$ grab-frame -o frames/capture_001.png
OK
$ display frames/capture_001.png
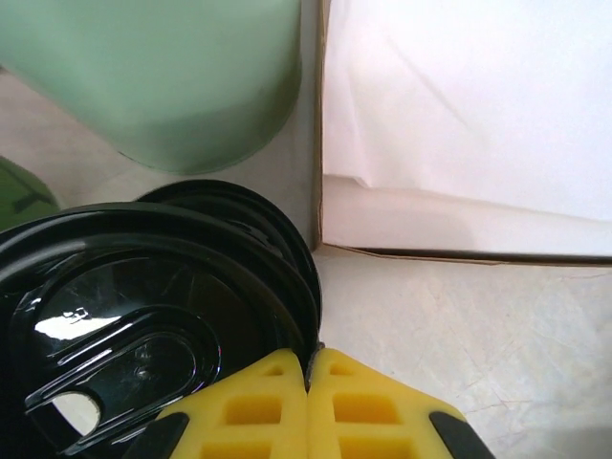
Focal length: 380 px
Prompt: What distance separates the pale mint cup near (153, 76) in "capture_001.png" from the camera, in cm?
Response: 9.4 centimetres

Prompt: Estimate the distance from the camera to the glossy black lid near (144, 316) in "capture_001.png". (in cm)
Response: 9.6 centimetres

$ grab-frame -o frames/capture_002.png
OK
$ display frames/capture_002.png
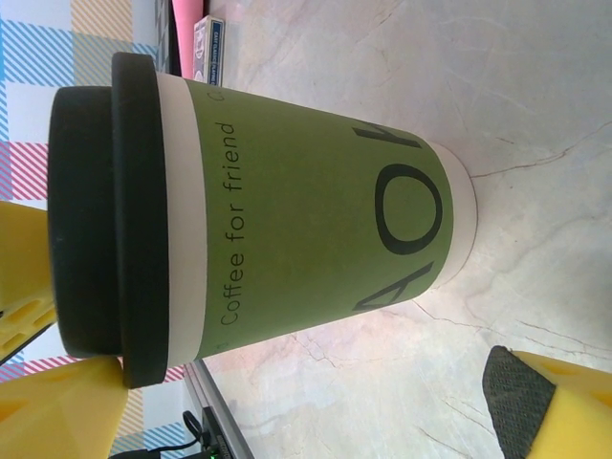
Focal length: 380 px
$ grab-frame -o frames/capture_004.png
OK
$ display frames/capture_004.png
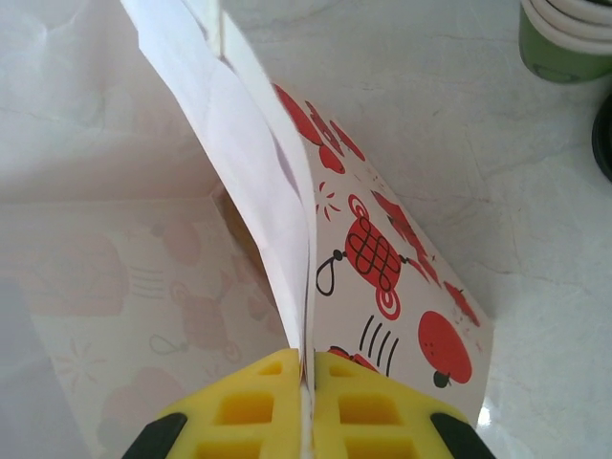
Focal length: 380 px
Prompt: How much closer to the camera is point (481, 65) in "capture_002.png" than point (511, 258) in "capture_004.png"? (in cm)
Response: 14.7 centimetres

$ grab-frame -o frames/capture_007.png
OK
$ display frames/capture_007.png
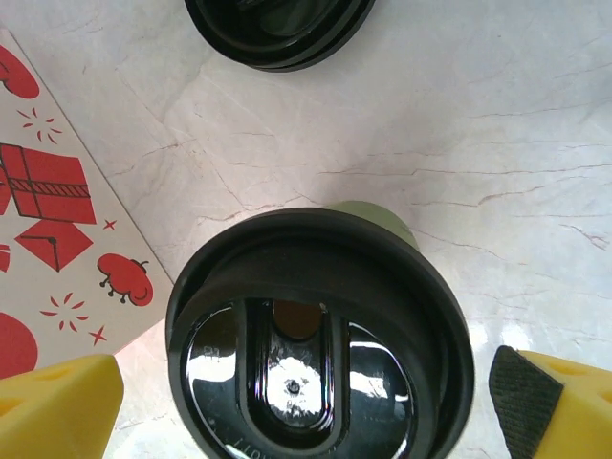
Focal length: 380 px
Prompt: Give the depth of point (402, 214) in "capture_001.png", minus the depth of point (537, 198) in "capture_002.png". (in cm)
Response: 2.4 centimetres

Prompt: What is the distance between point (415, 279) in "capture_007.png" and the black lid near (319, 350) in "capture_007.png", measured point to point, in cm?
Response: 3.3 centimetres

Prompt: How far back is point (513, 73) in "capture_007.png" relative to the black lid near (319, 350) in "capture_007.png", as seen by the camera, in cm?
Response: 6.8 centimetres

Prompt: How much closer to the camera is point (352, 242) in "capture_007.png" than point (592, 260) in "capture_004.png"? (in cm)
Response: 14.6 centimetres

